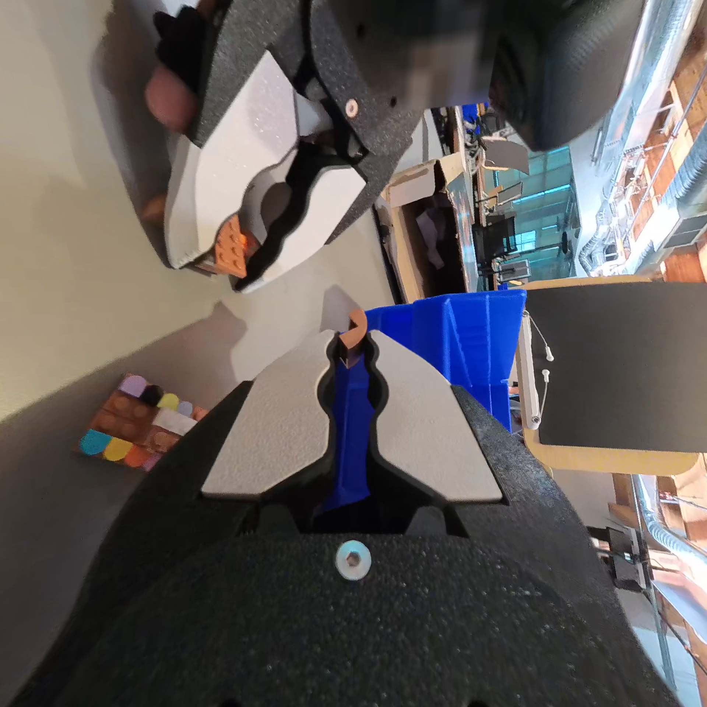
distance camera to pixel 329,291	11 in
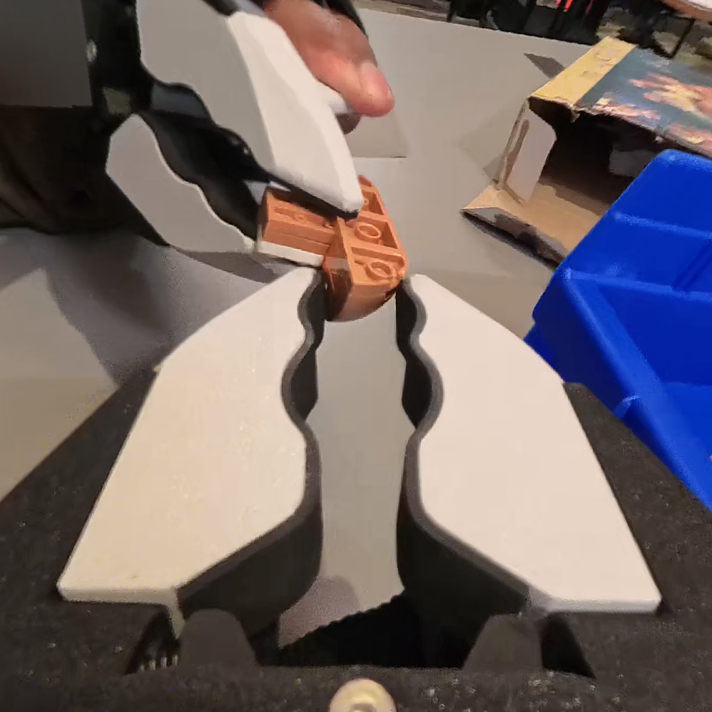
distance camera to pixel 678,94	20 in
